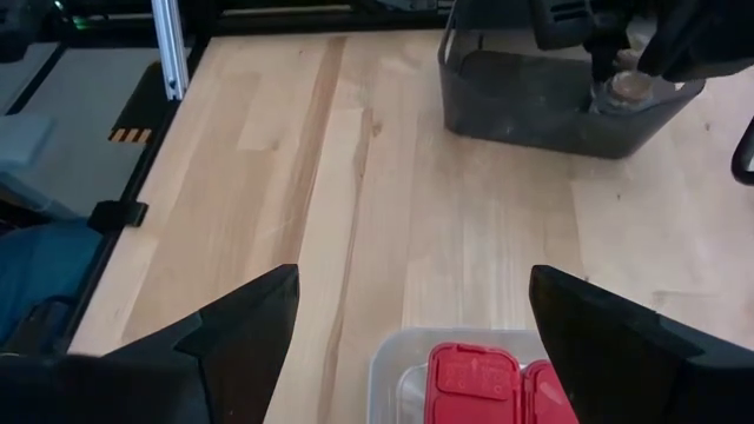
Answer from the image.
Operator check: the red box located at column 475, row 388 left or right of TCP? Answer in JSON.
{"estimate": "right"}
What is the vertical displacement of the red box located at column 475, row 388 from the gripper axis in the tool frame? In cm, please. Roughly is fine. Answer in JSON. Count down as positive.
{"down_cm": 10}
